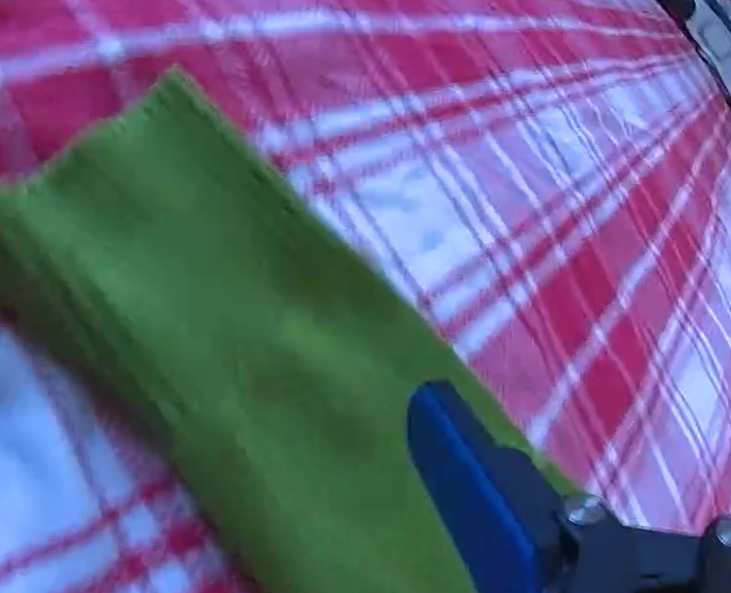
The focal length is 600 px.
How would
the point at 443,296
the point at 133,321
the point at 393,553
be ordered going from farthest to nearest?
the point at 443,296
the point at 393,553
the point at 133,321

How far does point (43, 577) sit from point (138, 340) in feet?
0.16

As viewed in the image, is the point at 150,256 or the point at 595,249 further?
the point at 595,249

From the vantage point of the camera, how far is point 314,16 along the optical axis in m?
0.20

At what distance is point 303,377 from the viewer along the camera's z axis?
12.8 centimetres

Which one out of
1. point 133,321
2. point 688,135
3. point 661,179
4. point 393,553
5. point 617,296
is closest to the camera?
point 133,321

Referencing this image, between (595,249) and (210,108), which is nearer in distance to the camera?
(210,108)

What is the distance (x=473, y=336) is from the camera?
187mm

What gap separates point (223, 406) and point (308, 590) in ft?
0.14

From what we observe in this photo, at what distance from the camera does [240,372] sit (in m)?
0.12

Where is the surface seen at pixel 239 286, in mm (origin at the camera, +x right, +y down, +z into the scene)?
(-27, -2, 127)

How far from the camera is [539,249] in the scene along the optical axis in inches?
9.40

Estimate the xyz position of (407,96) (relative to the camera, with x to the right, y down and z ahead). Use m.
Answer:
(0.019, -0.075, 0.221)

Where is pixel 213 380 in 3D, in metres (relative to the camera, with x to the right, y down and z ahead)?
(-0.029, 0.017, 0.113)

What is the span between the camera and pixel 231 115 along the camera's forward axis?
0.506 ft

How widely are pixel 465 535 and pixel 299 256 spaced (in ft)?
0.24

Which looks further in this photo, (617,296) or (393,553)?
(617,296)

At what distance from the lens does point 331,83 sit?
19.2 cm

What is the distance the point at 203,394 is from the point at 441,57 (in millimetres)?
204

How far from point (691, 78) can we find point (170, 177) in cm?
96.8

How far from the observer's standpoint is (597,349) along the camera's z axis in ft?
0.80

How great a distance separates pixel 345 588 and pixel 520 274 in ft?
0.46

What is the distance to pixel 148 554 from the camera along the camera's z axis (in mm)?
100
